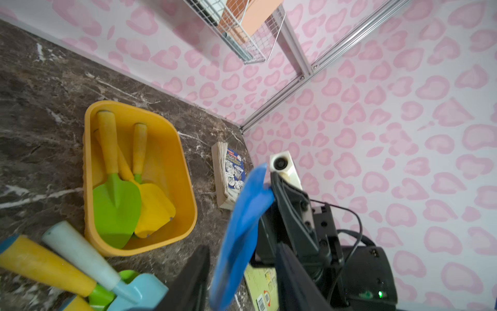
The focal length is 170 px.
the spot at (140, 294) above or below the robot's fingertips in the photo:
Below
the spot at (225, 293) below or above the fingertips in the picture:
Below
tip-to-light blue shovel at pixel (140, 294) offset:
Left 146 mm; down 190 mm; forward 75 mm
